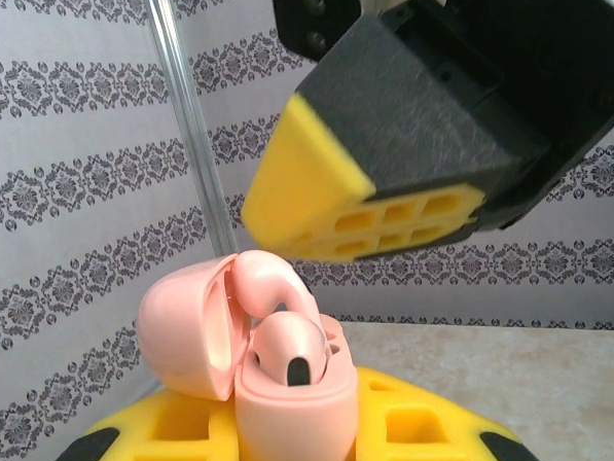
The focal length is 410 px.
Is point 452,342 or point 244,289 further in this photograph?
point 452,342

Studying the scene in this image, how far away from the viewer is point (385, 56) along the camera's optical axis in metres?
0.11

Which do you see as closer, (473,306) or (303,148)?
(303,148)

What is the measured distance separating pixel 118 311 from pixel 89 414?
0.498 feet

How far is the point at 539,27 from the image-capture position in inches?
3.75

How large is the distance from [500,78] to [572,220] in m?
0.58

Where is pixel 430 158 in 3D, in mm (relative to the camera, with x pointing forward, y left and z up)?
(94, -28, 16)

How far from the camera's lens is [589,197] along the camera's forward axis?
57.1 cm

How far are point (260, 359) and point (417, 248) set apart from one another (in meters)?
0.08

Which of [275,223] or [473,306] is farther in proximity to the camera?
[473,306]

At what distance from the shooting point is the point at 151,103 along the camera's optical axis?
71.9 centimetres

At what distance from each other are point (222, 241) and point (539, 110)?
775 mm

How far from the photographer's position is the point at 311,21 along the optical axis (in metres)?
0.16

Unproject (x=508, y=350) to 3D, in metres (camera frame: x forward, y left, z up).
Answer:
(0.555, -0.277, -0.165)

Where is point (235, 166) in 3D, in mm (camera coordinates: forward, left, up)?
(791, 141, 125)

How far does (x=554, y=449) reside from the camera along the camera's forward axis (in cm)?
39.7

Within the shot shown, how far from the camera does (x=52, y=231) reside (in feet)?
1.78

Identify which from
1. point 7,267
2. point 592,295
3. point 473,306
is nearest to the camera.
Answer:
point 7,267

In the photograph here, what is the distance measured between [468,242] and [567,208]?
0.14m

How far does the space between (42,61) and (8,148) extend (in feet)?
0.46

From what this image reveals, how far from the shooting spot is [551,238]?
1.992 ft

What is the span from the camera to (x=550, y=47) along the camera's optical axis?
9.5 centimetres

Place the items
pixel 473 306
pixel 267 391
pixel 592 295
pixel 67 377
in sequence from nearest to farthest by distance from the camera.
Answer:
1. pixel 267 391
2. pixel 67 377
3. pixel 592 295
4. pixel 473 306
